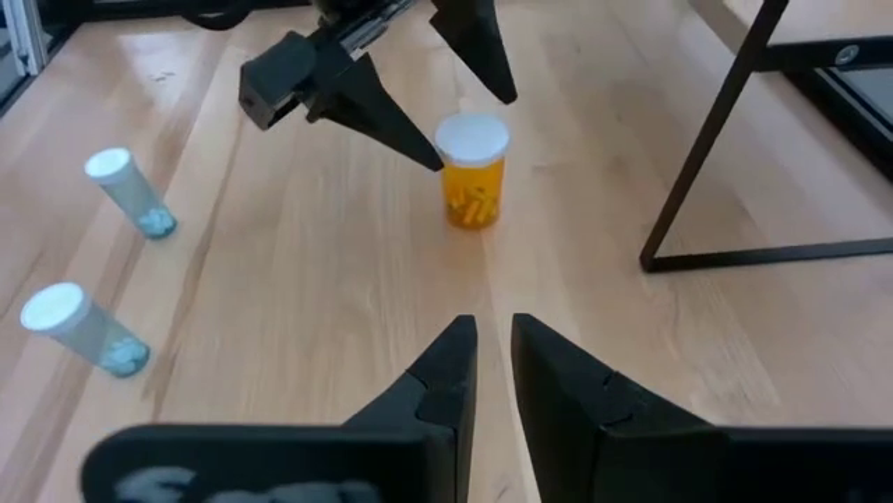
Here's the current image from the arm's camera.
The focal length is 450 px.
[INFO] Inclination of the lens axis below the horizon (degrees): 52
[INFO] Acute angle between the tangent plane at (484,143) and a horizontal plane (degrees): 3
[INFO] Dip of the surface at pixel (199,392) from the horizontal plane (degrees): 0
